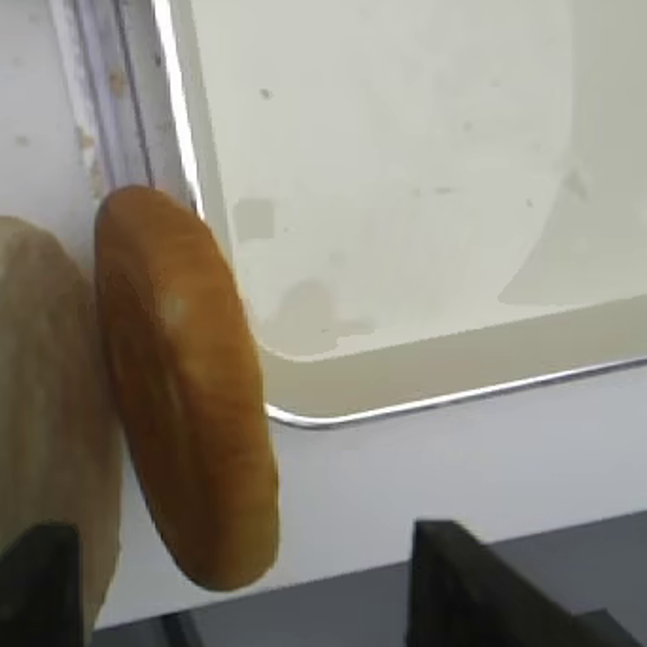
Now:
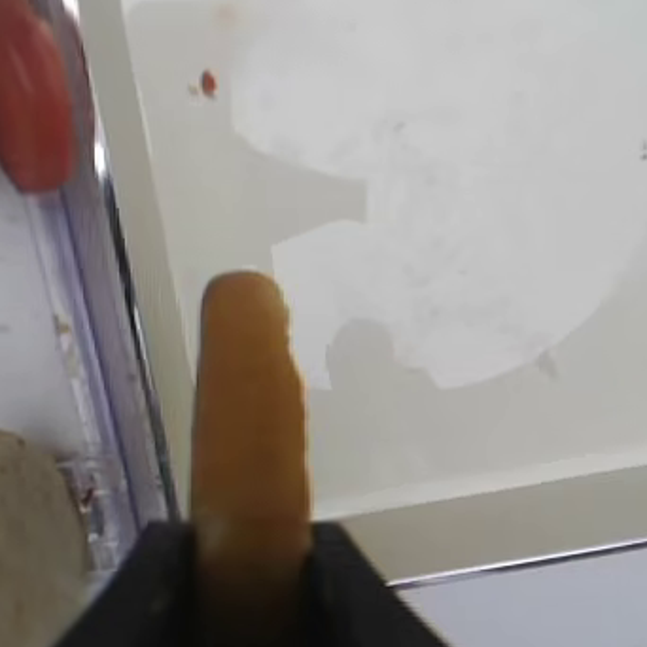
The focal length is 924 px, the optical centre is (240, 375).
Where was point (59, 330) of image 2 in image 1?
[82, 144]
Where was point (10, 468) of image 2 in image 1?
[48, 258]
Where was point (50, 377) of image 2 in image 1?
[71, 196]
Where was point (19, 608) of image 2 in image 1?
[64, 403]
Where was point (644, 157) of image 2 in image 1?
out of view
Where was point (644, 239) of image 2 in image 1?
out of view
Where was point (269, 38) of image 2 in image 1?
out of view
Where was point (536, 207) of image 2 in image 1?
[563, 15]
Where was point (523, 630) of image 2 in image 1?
[542, 475]
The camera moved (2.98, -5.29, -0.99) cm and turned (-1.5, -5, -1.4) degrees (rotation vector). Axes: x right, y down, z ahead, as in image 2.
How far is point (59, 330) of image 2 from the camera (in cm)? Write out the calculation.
Same point in image 1: (82, 144)
Lens distortion: small
Corrected for the turn = (82, 144) rotated by (1.5, 5, 1.4) degrees = (169, 118)
Shift in y = 118 − 330 = -212 px
Pixels from centre = 118 − 375 = -257 px
Depth = (focal length × move down − pixels from centre × move ahead) ÷ shift = (924 × (-5.29) − (-257) × (-0.99)) ÷ (-212) = (-4887.96 − 254.43) ÷ (-212) = -5142.39 ÷ (-212) = 24.3 cm
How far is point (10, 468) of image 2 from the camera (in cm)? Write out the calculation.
Same point in image 1: (48, 258)
Lens distortion: small
Corrected for the turn = (48, 258) rotated by (1.5, 5, 1.4) degrees = (133, 232)
Shift in y = 232 − 468 = -236 px
Pixels from centre = 232 − 375 = -143 px
Depth = (focal length × move down − pixels from centre × move ahead) ÷ shift = (924 × (-5.29) − (-143) × (-0.99)) ÷ (-236) = (-4887.96 − 141.57) ÷ (-236) = -5029.53 ÷ (-236) = 21.3 cm
